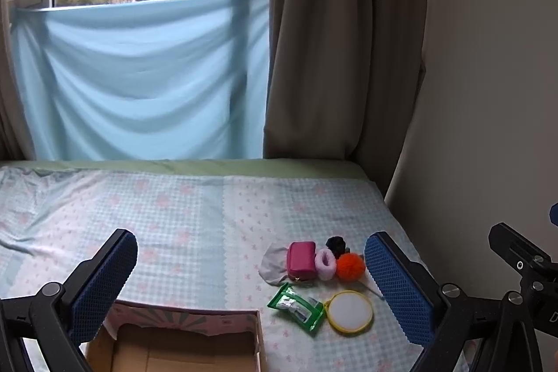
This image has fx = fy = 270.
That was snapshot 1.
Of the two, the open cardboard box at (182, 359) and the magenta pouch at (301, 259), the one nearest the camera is the open cardboard box.
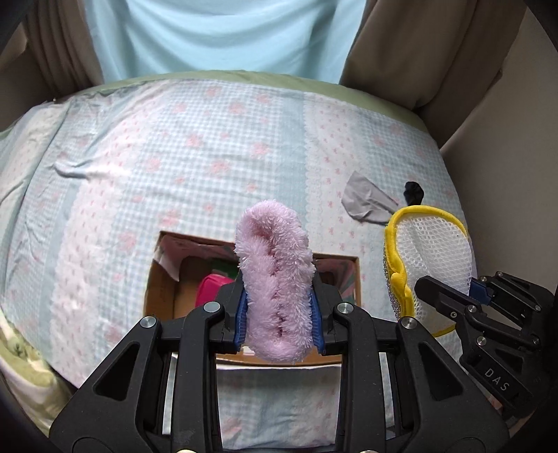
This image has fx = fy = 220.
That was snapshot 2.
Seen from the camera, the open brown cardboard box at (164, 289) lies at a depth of 29.8 cm.
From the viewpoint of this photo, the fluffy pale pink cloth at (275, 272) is 9.2 cm away.
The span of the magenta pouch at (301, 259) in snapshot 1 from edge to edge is 6.8 cm.
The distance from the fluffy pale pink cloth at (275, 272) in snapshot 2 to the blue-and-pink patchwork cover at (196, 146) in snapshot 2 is 47.8 cm.
